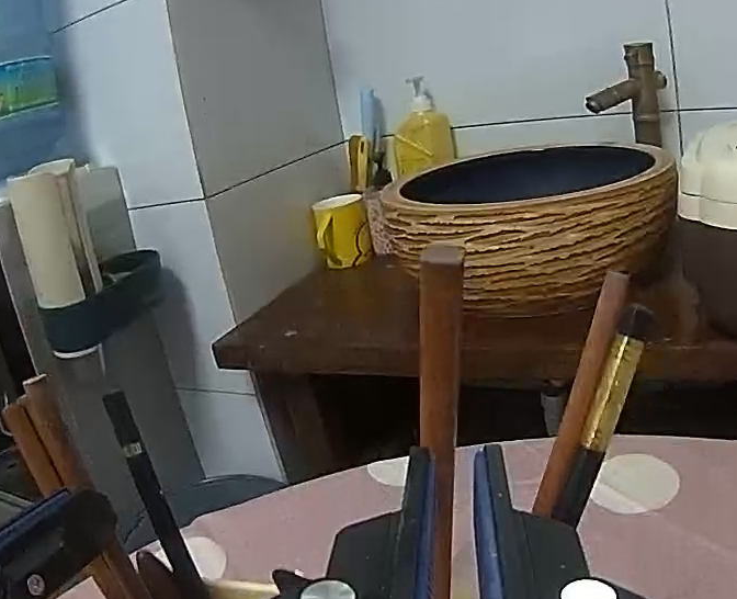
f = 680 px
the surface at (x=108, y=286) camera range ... 81.1 centimetres
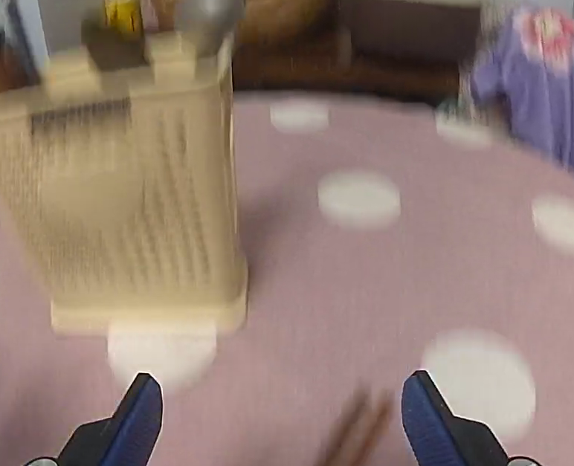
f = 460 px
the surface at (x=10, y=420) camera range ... 21.3 centimetres
